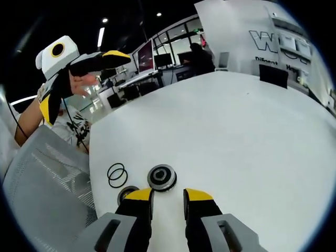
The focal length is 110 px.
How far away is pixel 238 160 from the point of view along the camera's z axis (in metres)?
0.155

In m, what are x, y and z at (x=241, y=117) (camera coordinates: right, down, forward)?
(0.187, -0.043, 0.242)

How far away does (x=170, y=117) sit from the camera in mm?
323

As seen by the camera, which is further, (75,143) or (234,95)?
(75,143)

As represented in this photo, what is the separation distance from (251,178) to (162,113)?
0.304 meters

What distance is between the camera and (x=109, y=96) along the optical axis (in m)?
3.097

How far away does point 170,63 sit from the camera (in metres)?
2.408

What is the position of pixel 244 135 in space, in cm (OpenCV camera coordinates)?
(15.8, 0.3, 19.3)

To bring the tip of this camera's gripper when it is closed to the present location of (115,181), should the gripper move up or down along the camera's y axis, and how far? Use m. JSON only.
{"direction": "down", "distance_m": 0.026}

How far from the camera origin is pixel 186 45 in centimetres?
275.6

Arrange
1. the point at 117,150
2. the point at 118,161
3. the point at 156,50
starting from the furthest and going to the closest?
the point at 156,50 → the point at 117,150 → the point at 118,161

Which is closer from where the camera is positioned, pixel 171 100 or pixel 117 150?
pixel 117 150

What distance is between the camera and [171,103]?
40.7 centimetres

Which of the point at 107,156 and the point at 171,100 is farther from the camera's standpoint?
the point at 171,100

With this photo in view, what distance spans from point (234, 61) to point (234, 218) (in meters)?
2.593

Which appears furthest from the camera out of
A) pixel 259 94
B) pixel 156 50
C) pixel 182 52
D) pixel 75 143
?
pixel 156 50

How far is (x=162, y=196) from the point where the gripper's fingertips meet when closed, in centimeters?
3.5

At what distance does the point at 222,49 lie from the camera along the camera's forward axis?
64.40 inches

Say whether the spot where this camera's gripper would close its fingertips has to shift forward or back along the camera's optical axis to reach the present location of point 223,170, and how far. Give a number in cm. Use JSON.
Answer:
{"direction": "forward", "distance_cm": 2.5}

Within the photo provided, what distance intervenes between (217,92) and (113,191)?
0.477 m

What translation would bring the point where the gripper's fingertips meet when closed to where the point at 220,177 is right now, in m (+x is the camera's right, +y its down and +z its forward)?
(0.072, 0.002, 0.018)

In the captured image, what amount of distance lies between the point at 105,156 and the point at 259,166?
1.071 ft

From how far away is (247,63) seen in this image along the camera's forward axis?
1484 millimetres

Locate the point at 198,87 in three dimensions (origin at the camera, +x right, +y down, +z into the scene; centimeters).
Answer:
(14.5, -23.3, 50.9)

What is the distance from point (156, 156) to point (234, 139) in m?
0.158

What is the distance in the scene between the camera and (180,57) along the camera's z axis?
9.443 ft

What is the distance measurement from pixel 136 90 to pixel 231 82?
9.987ft
